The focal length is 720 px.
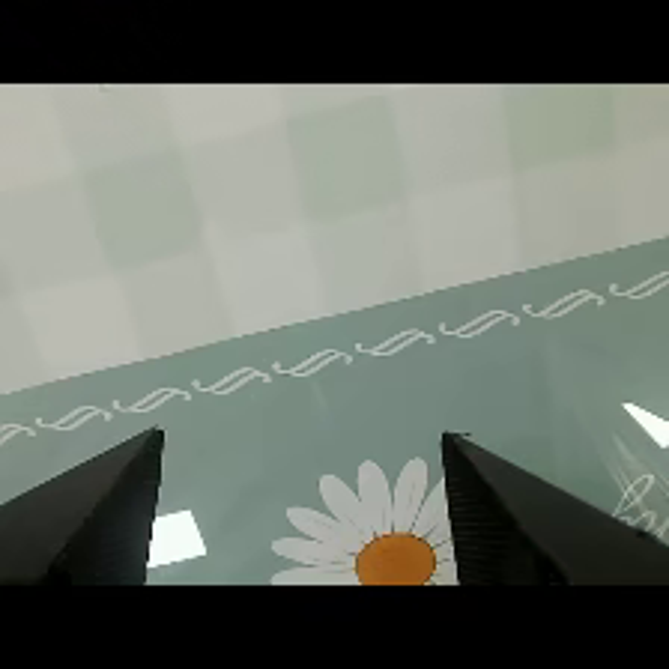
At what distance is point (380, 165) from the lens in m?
0.27

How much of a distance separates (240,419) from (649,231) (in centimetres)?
18.5

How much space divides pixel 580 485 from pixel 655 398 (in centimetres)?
5.1

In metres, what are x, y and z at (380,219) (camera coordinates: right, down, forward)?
(0.027, -0.049, 0.280)

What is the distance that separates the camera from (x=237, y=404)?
310mm

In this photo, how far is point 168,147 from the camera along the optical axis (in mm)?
267

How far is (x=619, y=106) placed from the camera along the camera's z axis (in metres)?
0.26

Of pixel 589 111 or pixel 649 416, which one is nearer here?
pixel 589 111

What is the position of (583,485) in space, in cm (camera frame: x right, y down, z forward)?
(12.5, 6.4, 32.9)

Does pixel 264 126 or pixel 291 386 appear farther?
pixel 291 386

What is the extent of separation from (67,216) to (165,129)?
0.05 meters

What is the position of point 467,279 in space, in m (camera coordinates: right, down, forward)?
(0.063, -0.027, 0.290)

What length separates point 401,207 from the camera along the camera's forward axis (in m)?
0.28

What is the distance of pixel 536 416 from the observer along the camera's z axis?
1.035ft

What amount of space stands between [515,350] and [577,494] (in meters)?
0.08

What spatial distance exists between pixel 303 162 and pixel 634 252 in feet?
0.45

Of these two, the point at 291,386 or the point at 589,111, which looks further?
the point at 291,386

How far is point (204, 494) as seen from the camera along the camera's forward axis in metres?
0.33

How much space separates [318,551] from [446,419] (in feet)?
0.30

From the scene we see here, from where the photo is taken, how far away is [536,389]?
1.018ft

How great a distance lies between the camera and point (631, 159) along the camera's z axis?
0.27 m
